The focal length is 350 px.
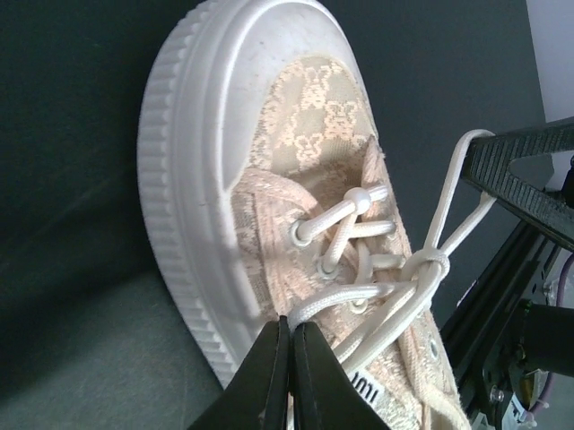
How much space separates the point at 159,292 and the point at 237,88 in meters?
0.080

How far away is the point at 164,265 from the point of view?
126 millimetres

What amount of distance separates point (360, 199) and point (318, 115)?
0.037 metres

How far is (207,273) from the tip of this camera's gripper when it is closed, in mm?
34

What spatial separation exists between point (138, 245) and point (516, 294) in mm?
374

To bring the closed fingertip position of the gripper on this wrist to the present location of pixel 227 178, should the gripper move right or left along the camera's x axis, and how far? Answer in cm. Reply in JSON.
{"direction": "left", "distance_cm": 1.8}

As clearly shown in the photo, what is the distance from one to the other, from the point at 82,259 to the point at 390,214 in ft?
0.380

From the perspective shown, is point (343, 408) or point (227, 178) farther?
point (227, 178)

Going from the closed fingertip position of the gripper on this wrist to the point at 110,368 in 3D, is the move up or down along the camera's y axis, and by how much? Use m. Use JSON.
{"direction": "down", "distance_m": 0.020}

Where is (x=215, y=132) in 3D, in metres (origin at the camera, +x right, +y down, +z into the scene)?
(-0.021, -0.025, 0.103)

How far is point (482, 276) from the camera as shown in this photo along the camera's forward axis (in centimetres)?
32.8

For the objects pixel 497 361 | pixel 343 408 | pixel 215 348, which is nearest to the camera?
pixel 343 408

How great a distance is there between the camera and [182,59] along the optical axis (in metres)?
0.110

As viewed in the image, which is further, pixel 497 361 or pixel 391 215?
pixel 497 361

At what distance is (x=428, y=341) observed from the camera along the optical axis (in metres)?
0.128

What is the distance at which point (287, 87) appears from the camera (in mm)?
115

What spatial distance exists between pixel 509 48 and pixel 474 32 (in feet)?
0.325

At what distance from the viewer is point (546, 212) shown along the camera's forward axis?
0.442 feet

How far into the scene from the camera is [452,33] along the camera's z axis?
30.5 centimetres

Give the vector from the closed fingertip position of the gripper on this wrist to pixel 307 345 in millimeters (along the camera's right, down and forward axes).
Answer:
(4, -6, -21)

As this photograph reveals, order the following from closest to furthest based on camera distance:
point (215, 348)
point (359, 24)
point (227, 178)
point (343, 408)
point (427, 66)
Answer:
point (343, 408)
point (227, 178)
point (215, 348)
point (359, 24)
point (427, 66)

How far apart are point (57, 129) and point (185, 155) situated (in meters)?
0.045

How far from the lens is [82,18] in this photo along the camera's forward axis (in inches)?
4.71

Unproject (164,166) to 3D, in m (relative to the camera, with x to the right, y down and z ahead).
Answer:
(-0.039, -0.017, 0.113)

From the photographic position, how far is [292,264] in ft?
0.374

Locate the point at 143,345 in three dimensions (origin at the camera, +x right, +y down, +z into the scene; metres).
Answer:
(-0.053, 0.047, 0.129)

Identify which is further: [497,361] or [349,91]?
[497,361]
